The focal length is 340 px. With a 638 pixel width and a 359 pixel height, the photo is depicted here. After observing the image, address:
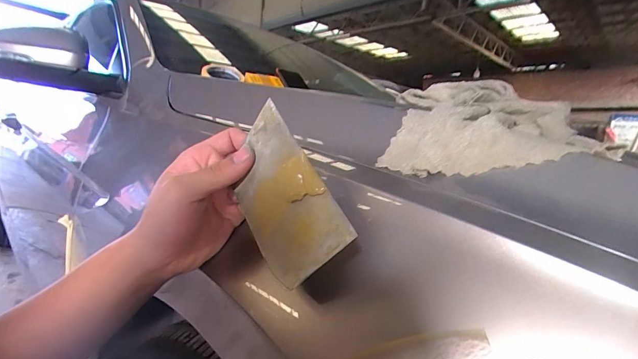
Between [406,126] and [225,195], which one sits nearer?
[225,195]

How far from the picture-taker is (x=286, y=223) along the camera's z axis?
0.844ft

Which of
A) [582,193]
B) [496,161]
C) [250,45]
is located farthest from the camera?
[250,45]

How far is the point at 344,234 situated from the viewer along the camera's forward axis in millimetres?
223

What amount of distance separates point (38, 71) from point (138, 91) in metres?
0.213

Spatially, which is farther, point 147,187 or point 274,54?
point 274,54

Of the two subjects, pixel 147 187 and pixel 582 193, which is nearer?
pixel 582 193

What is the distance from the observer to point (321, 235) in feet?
0.768

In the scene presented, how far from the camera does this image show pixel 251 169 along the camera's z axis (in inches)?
11.17

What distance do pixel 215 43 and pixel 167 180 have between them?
144.2 centimetres

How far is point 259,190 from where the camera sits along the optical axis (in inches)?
11.08

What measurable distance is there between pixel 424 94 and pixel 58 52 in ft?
2.557

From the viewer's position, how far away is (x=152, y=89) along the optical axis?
0.774 metres

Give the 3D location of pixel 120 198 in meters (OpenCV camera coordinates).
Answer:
(-0.441, 0.043, 0.762)

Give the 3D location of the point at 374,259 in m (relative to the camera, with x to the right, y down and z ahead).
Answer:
(0.043, 0.062, 0.260)

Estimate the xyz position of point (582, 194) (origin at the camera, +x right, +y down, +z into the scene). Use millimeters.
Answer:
(202, 12, 255)

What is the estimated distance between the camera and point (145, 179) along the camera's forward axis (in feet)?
2.355

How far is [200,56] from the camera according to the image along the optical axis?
141.6 centimetres

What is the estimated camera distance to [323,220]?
236 millimetres

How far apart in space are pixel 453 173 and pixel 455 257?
0.089 m

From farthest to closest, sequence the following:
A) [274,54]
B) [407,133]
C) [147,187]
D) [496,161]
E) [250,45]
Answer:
[274,54]
[250,45]
[147,187]
[407,133]
[496,161]

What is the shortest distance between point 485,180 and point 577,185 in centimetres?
6.5

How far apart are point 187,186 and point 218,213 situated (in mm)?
52
